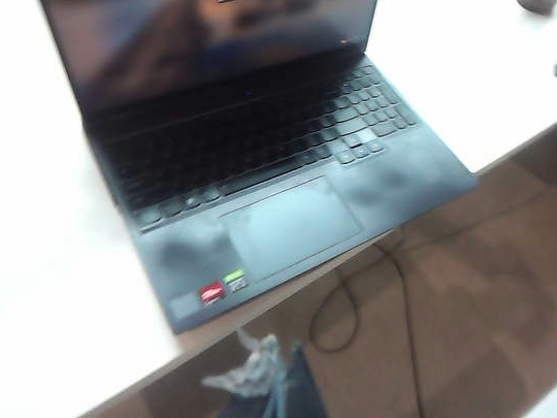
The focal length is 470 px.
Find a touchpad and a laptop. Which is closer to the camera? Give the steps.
Touchpad: pixel (279, 231), depth ≈ 44.9 cm
Laptop: pixel (258, 150), depth ≈ 50.4 cm
Comparison: 44.9 < 50.4
Closer to the camera: touchpad
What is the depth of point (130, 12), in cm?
41.5
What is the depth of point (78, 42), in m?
0.408
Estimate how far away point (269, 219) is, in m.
0.455
